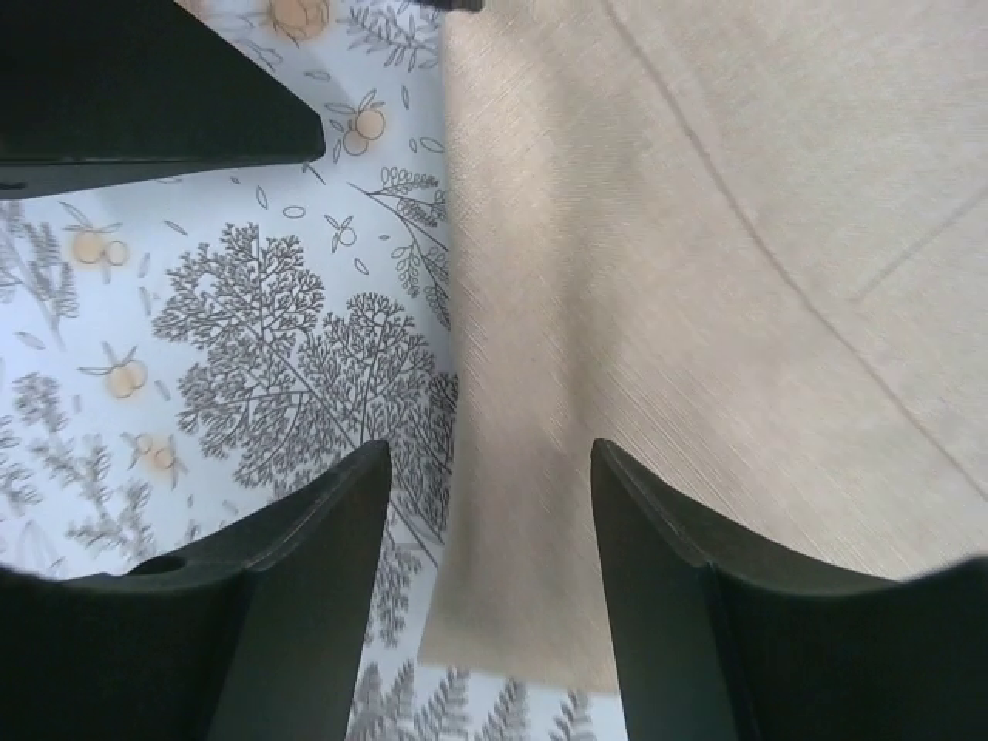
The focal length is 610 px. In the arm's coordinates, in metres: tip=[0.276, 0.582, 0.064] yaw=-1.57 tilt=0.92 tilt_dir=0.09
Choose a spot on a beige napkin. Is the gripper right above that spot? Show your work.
Beige napkin: at (721, 207)
Where the gripper would land: (499, 448)
Gap right in the picture ≈ 0.063 m
Gap up in the picture ≈ 0.069 m
Picture right, in the arm's axes = (cos(yaw), sin(yaw)) = (cos(-1.57), sin(-1.57)) = (0.001, -1.000)
Picture up, in the arm's axes = (-sin(yaw), cos(yaw)) = (1.000, 0.001)
Move = gap right × picture right + gap up × picture up = 0.063 × (0.001, -1.000) + 0.069 × (1.000, 0.001) = (0.069, -0.063) m
New position = tip + move = (0.276, 0.582) + (0.069, -0.063) = (0.345, 0.519) m
Length of the move = √(0.069² + (-0.063)²) = 0.093 m
Lined up (within 0.02 m)? 0.093 ≥ 0.02, so no
